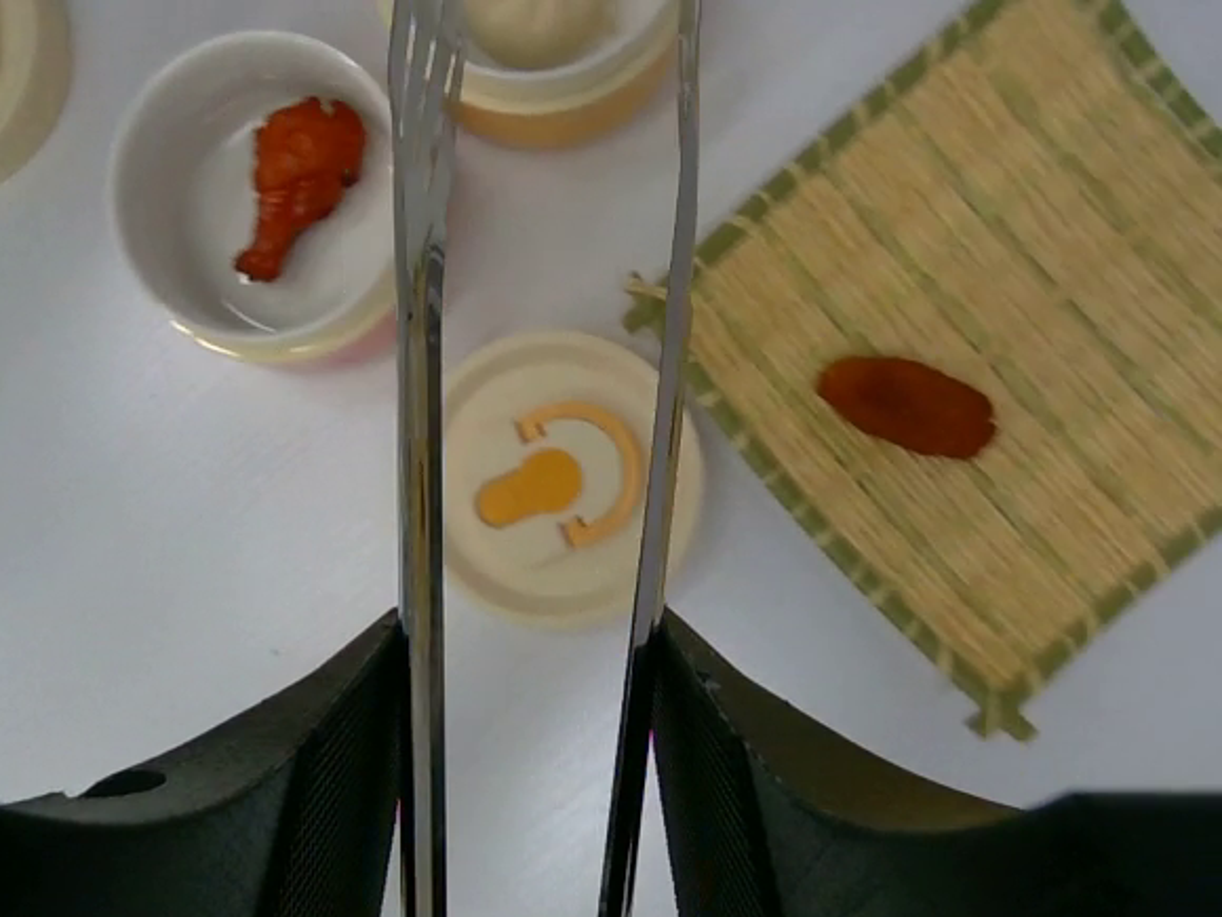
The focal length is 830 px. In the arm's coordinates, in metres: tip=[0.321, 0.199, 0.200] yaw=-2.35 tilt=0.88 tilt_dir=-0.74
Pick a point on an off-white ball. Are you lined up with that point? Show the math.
Off-white ball: pixel (521, 32)
Going straight down, the gripper lands at: (554, 570)
Gap right in the image ≈ -0.012 m
Gap up in the image ≈ 0.194 m
Image right, in the arm's axes = (cos(yaw), sin(yaw)) = (cos(-2.35), sin(-2.35)) = (-0.703, -0.711)
Image up, in the arm's axes = (-sin(yaw), cos(yaw)) = (0.711, -0.703)
Move = gap right × image right + gap up × image up = -0.012 × (-0.703, -0.711) + 0.194 × (0.711, -0.703) = (0.146, -0.128) m
Goal = tip + move = (0.321, 0.199) + (0.146, -0.128) = (0.467, 0.071) m
Length of the move = √(0.146² + (-0.128)²) = 0.194 m
Lined up (within 0.02 m)? 0.194 ≥ 0.02, so no
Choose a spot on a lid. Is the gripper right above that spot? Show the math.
Lid: pixel (550, 412)
Going straight down, the gripper lands at: (554, 570)
Gap right in the image ≈ -0.001 m
Gap up in the image ≈ 0.061 m
Image right, in the arm's axes = (cos(yaw), sin(yaw)) = (cos(-2.35), sin(-2.35)) = (-0.703, -0.711)
Image up, in the arm's axes = (-sin(yaw), cos(yaw)) = (0.711, -0.703)
Move = gap right × image right + gap up × image up = -0.001 × (-0.703, -0.711) + 0.061 × (0.711, -0.703) = (0.044, -0.042) m
Goal = tip + move = (0.321, 0.199) + (0.044, -0.042) = (0.365, 0.157) m
Length of the move = √(0.044² + (-0.042)²) = 0.061 m
Lined up (within 0.02 m)? 0.061 ≥ 0.02, so no
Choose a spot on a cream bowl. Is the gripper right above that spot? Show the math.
Cream bowl: pixel (180, 173)
Going straight down, the gripper lands at: (554, 570)
Gap right in the image ≈ -0.141 m
Gap up in the image ≈ 0.149 m
Image right, in the arm's axes = (cos(yaw), sin(yaw)) = (cos(-2.35), sin(-2.35)) = (-0.703, -0.711)
Image up, in the arm's axes = (-sin(yaw), cos(yaw)) = (0.711, -0.703)
Move = gap right × image right + gap up × image up = -0.141 × (-0.703, -0.711) + 0.149 × (0.711, -0.703) = (0.205, -0.004) m
Goal = tip + move = (0.321, 0.199) + (0.205, -0.004) = (0.526, 0.195) m
Length of the move = √(0.205² + (-0.004)²) = 0.205 m
Lined up (within 0.02 m)? 0.205 ≥ 0.02, so no
